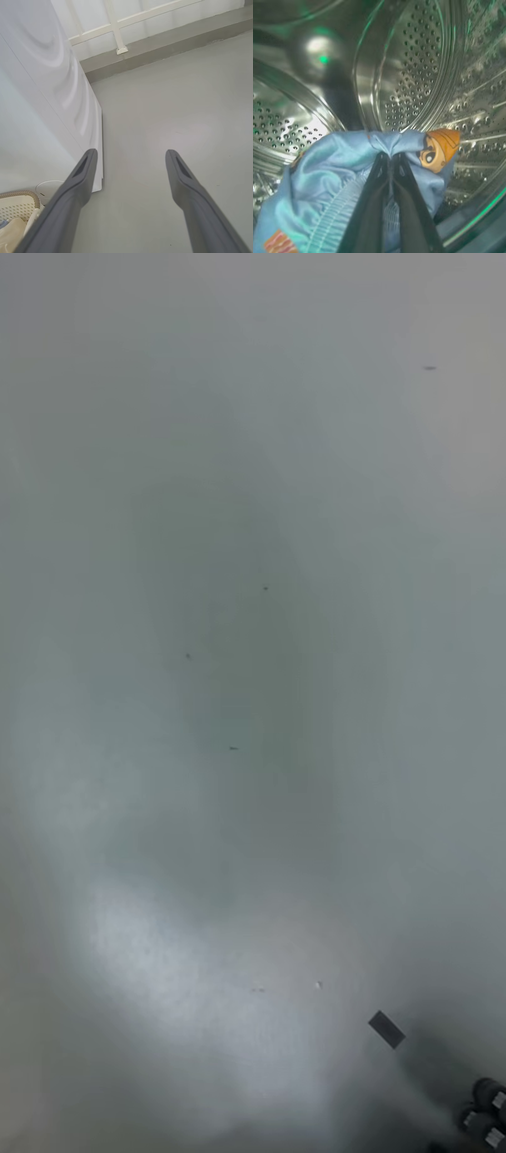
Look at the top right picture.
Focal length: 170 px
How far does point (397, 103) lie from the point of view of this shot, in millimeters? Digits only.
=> 358
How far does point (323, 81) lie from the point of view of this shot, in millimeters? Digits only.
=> 321
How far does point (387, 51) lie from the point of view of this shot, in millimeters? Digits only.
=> 318
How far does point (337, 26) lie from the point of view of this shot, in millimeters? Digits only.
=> 281
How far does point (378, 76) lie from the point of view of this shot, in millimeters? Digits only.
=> 336
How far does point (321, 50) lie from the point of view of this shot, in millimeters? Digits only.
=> 299
